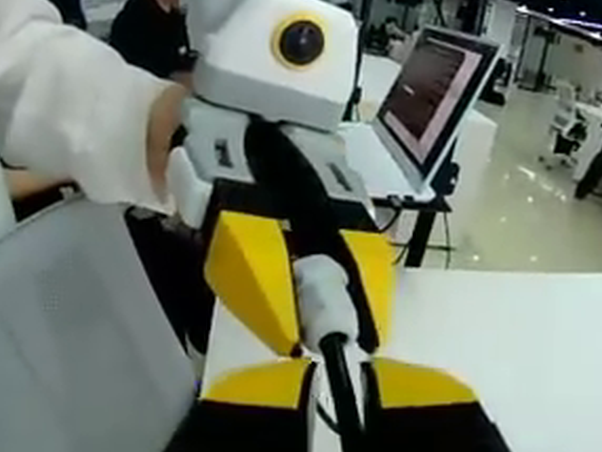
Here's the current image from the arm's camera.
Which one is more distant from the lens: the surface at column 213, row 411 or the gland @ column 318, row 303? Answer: The gland @ column 318, row 303.
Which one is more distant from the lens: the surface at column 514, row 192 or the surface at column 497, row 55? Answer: The surface at column 514, row 192.
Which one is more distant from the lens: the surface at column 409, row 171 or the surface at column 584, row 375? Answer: The surface at column 409, row 171.
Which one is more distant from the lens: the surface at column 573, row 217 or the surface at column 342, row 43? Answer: The surface at column 573, row 217.
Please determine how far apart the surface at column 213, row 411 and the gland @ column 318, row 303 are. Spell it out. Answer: Five centimetres.
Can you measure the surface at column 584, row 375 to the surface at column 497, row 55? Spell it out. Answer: Forty-seven centimetres.
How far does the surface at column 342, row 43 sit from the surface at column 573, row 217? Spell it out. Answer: Three hundred fifty-eight centimetres.
